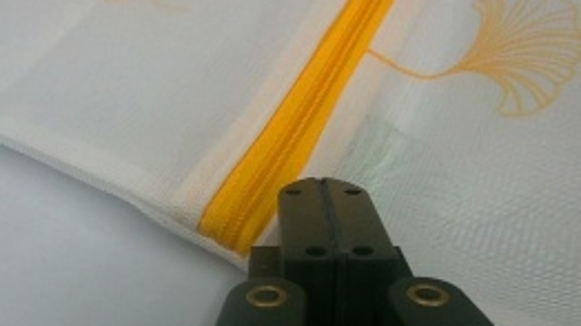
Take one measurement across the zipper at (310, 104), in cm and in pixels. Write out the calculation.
True span ≈ 1.4 cm
Opposite edges: (289, 91), (330, 118)
Span in the image = √((330 − 289)² + (118 − 91)²) = 49 px
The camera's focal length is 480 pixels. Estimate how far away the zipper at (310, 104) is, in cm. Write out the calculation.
Distance from the camera = focal length × true span ÷ span in the image = 480 × 1.4 ÷ 49 = 13.7 cm
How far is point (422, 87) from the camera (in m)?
0.14
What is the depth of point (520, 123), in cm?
11.9
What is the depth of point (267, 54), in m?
0.14
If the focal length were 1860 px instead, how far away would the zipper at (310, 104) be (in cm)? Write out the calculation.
Distance from the camera = focal length × true span ÷ span in the image = 1860 × 1.4 ÷ 49 = 53.1 cm
